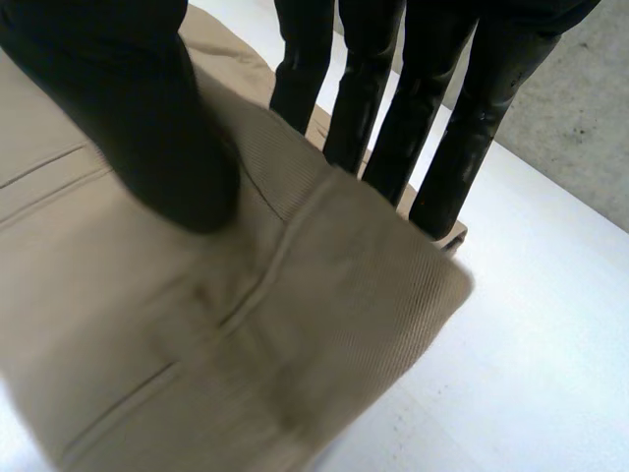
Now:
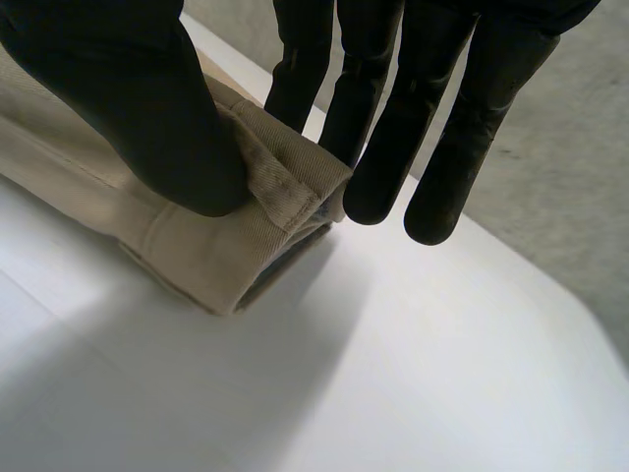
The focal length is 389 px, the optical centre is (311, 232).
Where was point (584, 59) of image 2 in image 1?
out of view
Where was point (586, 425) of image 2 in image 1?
out of view
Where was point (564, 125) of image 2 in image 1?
out of view
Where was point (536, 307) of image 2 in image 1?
out of view
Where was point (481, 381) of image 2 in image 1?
out of view
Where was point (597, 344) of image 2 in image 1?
out of view
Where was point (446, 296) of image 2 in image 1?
out of view
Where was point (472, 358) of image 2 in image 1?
out of view
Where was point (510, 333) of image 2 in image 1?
out of view
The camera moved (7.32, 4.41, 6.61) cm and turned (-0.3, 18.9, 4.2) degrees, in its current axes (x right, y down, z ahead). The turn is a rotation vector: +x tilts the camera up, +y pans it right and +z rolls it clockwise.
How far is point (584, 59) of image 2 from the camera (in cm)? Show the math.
Same point in image 1: out of view, so can't triangulate
Estimated depth ≈ 49.4 cm
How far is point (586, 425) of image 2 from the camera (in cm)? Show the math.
Same point in image 1: out of view, so can't triangulate
Estimated depth ≈ 37.0 cm
